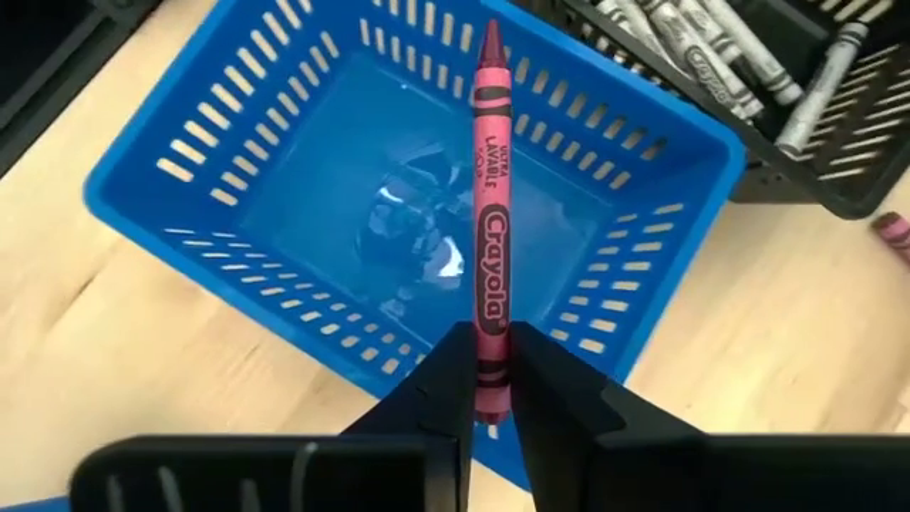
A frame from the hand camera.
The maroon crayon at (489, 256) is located 0.021 m from the end effector's fingertips.
